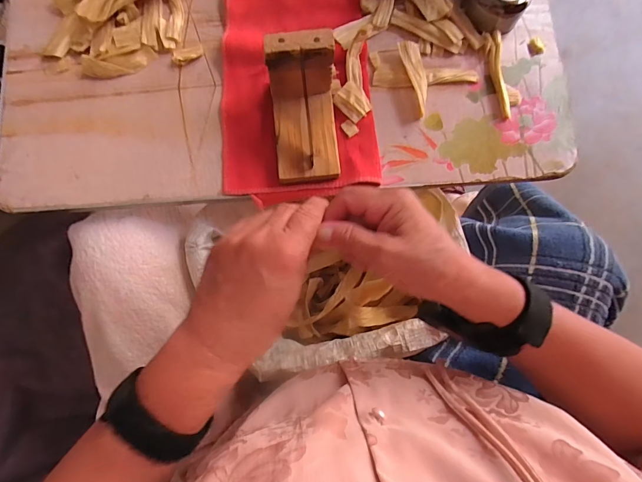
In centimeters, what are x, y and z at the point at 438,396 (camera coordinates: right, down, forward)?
(8.7, 11.5, 26.2)

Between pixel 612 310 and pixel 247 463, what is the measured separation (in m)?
0.425

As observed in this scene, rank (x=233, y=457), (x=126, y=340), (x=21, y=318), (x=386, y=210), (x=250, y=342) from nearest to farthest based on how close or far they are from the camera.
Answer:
1. (x=233, y=457)
2. (x=250, y=342)
3. (x=386, y=210)
4. (x=126, y=340)
5. (x=21, y=318)

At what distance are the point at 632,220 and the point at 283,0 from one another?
2.988 feet

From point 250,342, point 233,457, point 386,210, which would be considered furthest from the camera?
point 386,210

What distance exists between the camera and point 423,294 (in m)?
0.252

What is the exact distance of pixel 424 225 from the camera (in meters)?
0.251

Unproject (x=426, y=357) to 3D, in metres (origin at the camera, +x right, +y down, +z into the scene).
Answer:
(0.126, 0.140, 0.426)

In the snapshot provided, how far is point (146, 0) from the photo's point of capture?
387mm

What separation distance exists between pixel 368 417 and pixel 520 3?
0.432 m

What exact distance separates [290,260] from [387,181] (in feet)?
0.558

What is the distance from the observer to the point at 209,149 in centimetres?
36.7

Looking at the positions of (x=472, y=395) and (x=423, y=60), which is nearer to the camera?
(x=472, y=395)

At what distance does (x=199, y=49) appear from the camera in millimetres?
383

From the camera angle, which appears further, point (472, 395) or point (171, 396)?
point (472, 395)

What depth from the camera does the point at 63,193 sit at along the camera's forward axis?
0.358 meters

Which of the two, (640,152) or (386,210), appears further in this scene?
(640,152)

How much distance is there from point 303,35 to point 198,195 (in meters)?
0.179

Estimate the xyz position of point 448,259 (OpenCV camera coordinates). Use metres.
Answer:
(0.088, 0.013, 0.246)

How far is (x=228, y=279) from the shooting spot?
235 mm

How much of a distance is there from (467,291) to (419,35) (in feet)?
0.967

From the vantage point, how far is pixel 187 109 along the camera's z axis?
0.375m

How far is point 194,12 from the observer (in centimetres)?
39.5
